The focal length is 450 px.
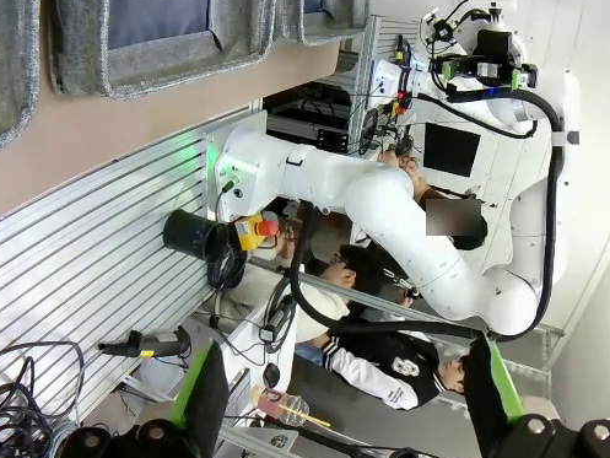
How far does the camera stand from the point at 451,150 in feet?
9.662

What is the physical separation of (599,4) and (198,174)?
3.277 metres

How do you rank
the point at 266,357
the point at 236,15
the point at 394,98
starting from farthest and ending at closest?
the point at 394,98 > the point at 266,357 > the point at 236,15

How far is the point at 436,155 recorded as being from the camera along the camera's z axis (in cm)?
302.3

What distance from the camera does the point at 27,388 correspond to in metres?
0.548

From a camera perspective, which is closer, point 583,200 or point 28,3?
point 28,3

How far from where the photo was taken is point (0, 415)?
0.488 meters

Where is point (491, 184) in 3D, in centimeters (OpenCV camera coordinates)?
(154.1, -37.1, 345.7)

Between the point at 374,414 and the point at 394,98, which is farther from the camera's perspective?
the point at 374,414

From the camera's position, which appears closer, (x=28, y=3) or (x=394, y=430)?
(x=28, y=3)

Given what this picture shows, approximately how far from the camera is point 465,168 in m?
2.979

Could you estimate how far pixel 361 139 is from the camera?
202.3 cm

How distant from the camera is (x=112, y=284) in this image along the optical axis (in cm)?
71.7

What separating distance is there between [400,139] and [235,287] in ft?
5.894

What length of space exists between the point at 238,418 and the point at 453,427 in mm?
2731

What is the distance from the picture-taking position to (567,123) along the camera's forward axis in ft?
2.203

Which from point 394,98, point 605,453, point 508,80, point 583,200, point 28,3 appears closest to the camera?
point 605,453

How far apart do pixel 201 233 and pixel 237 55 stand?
1.282 ft

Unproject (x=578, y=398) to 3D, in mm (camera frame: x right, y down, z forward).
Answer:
(2239, 1388, 2984)

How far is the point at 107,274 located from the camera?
700mm

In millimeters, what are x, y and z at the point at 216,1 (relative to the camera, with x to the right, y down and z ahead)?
(-115, -290, 511)

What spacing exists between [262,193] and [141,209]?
10.75 inches

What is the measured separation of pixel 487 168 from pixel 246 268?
9.236 feet
